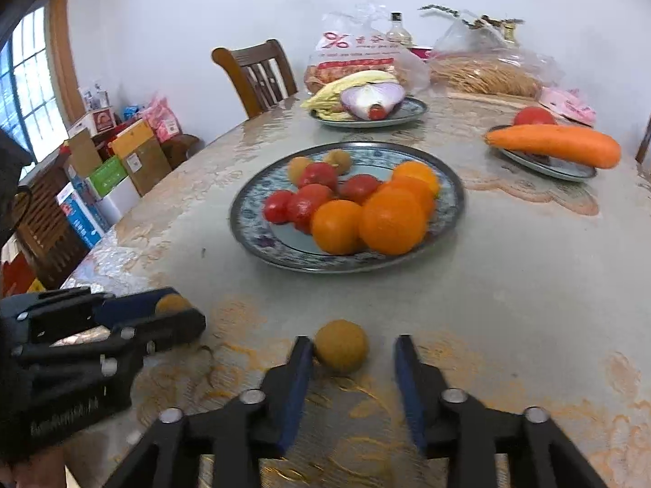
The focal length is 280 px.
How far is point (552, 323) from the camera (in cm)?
12.8
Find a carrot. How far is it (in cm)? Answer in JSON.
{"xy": [573, 144], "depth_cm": 20.6}
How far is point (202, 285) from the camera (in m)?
0.170
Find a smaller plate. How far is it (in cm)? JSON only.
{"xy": [411, 107], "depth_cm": 38.0}
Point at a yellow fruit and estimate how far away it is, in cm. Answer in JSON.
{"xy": [340, 341], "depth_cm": 11.2}
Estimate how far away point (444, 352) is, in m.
0.126
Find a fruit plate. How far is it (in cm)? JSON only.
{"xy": [282, 246], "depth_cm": 17.7}
